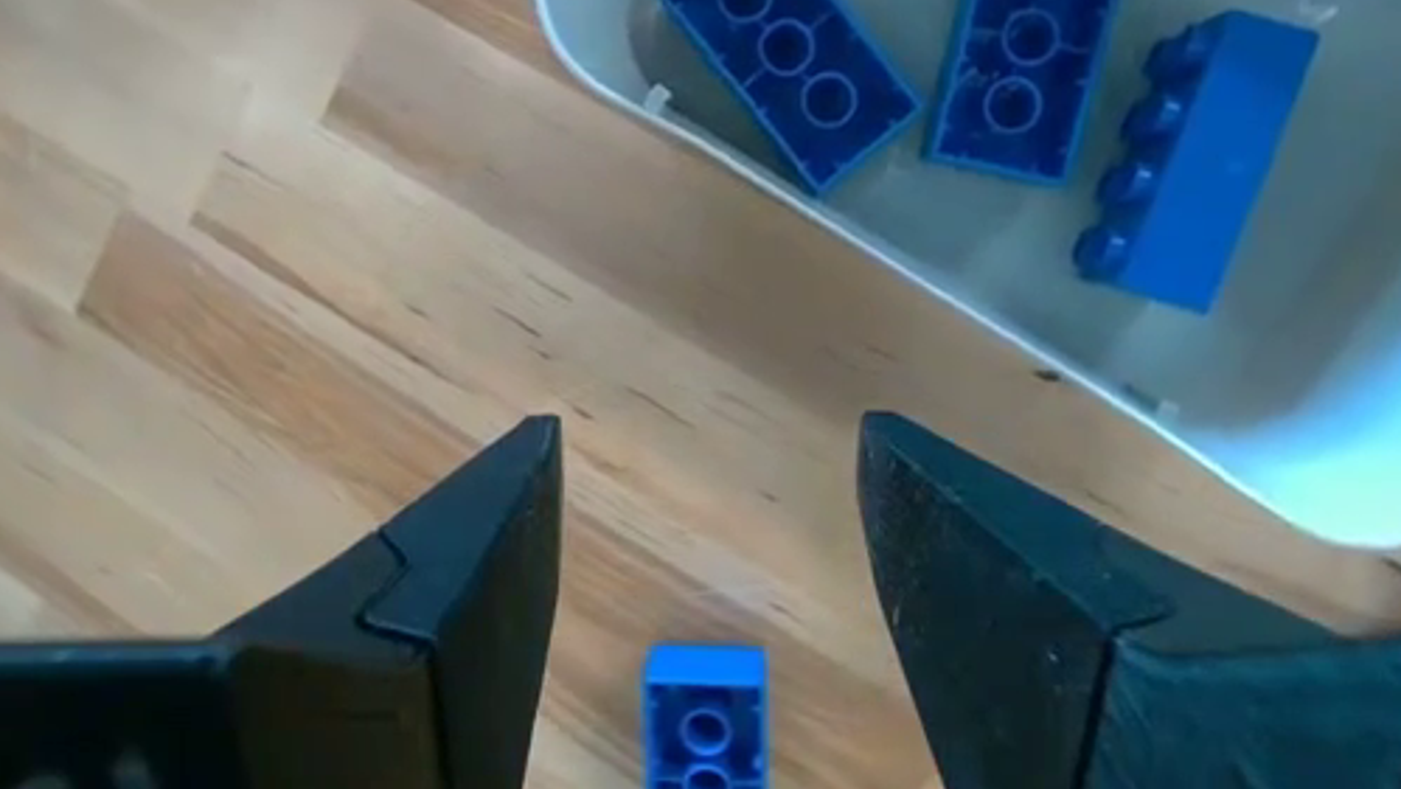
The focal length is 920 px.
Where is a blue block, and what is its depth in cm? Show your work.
Pixel: (776, 35)
Edges: (734, 88), (840, 4)
Apparent span = sqrt((840 - 734)^2 + (88 - 4)^2) = 135 px
Actual span: about 3.2 cm
Distance = focal length * actual span / apparent span = 920 * 3.2 / 135 = 21.8 cm
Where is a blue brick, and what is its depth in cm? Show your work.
Pixel: (1183, 183)
Edges: (1137, 294), (1248, 15)
Apparent span = sqrt((1248 - 1137)^2 + (294 - 15)^2) = 300 px
Actual span: about 6.4 cm
Distance = focal length * actual span / apparent span = 920 * 6.4 / 300 = 19.6 cm
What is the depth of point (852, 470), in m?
0.254
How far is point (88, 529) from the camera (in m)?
0.287
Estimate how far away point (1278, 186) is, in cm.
22.9
